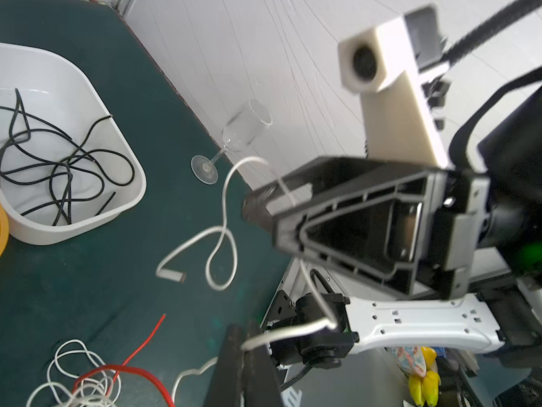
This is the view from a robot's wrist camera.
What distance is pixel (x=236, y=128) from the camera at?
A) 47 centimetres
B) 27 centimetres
A
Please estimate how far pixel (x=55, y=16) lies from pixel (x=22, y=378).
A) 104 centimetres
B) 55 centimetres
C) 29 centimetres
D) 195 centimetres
B
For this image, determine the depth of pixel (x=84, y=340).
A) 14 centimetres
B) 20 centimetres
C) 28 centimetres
C
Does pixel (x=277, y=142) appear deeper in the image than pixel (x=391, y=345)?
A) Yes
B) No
A
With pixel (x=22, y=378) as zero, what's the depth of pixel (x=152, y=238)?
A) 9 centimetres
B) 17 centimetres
B
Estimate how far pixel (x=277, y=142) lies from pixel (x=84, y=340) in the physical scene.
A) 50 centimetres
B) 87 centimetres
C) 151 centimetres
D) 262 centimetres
A
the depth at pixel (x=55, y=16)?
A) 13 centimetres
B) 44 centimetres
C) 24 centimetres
B
